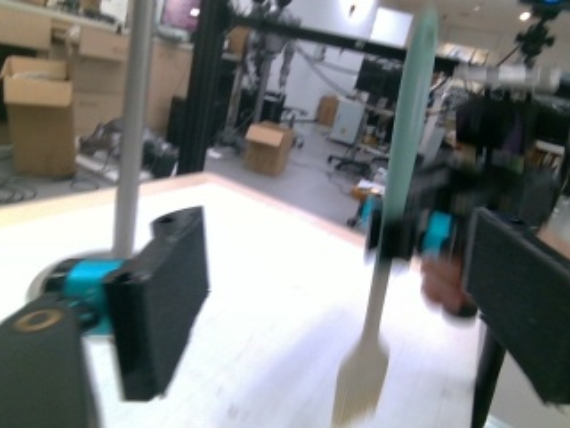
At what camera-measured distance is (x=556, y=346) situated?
6.7cm

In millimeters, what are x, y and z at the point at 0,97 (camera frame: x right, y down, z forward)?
(-1545, -636, 2148)

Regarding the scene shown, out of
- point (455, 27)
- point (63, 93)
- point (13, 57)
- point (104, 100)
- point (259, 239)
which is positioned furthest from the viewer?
point (455, 27)

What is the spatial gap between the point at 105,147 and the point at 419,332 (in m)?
2.417

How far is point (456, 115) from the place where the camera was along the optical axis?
0.225m

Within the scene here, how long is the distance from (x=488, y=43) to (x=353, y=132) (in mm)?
2007

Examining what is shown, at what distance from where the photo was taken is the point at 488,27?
423.4cm

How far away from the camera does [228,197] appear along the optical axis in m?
0.693

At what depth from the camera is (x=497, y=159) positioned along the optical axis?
0.219 m

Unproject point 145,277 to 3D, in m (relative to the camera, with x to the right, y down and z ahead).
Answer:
(-0.024, 0.011, 0.069)

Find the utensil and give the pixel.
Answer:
(410,134)

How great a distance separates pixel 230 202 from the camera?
2.198ft

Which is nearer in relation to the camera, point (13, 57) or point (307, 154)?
point (13, 57)

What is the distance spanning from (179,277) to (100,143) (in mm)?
2628

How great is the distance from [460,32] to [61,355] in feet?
17.085

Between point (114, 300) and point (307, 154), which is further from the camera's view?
point (307, 154)

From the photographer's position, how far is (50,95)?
6.120 feet

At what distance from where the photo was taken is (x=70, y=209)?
51.6 cm
